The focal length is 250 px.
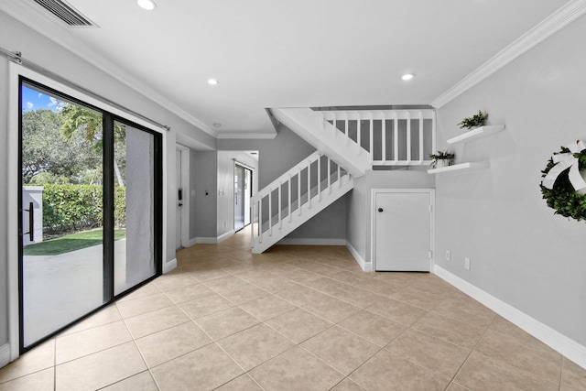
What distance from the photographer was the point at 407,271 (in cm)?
373

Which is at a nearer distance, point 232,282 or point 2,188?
point 2,188

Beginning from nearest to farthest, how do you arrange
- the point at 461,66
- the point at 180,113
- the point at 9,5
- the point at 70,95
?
the point at 9,5, the point at 70,95, the point at 461,66, the point at 180,113

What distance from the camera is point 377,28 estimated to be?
1965 millimetres

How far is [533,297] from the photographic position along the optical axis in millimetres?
2119

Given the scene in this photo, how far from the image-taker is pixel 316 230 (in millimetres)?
5711

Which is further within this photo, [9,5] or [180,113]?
[180,113]

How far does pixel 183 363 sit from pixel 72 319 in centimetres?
137

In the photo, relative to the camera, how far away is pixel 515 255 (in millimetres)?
2279

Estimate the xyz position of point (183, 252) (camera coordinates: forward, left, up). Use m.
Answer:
(4.89, 2.11, -1.10)

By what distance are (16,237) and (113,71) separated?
1731mm

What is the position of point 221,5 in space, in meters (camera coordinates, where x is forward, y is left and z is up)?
(1.73, 0.49, 1.30)

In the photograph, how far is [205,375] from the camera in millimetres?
1612

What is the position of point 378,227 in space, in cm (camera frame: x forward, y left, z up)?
(376, -127, -48)

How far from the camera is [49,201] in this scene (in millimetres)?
2074

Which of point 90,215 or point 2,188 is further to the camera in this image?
point 90,215

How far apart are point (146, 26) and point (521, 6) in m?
2.71

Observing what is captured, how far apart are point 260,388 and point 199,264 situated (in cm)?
292

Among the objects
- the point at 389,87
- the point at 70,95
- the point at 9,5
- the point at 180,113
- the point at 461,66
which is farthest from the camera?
the point at 180,113

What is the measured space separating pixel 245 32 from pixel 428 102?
2.75 meters

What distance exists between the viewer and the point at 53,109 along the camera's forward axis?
2141 millimetres

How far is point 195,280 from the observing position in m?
3.35

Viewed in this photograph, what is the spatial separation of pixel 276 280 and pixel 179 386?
191 centimetres
